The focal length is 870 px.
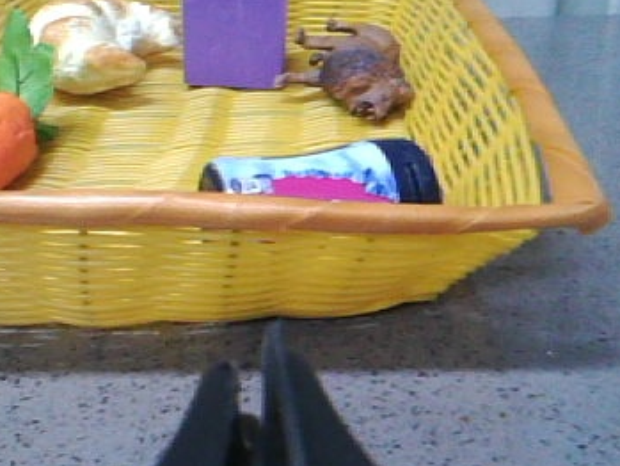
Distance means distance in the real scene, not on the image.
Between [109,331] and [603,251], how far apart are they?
0.197 m

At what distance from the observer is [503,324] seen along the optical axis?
12.24 inches

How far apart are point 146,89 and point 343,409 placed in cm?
30.7

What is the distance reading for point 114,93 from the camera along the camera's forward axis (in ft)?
1.673

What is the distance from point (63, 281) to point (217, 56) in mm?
267

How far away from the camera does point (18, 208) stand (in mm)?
242

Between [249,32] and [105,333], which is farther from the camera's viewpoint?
[249,32]

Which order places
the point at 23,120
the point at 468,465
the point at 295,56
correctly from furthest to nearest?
the point at 295,56 > the point at 23,120 > the point at 468,465

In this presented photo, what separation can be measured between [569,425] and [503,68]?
159 mm

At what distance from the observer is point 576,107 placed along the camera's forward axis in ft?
1.731

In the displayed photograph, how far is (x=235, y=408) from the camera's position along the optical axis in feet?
0.323

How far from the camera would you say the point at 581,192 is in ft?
0.857

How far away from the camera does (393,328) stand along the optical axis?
12.16 inches

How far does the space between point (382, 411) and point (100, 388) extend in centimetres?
8.8

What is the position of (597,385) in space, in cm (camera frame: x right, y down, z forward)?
(8.8, 4.6, 28.2)

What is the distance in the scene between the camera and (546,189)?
28.0cm

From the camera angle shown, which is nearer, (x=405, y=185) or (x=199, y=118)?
(x=405, y=185)

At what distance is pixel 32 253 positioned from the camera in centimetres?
25.6

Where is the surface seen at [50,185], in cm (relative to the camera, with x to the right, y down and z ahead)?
(-12.1, -2.2, 39.9)

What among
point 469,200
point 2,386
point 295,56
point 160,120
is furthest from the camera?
point 295,56

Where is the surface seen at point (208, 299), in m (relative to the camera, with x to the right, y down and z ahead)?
(-0.033, 0.022, 0.283)

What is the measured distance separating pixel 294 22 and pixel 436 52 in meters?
0.147

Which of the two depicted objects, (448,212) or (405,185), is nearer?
(448,212)
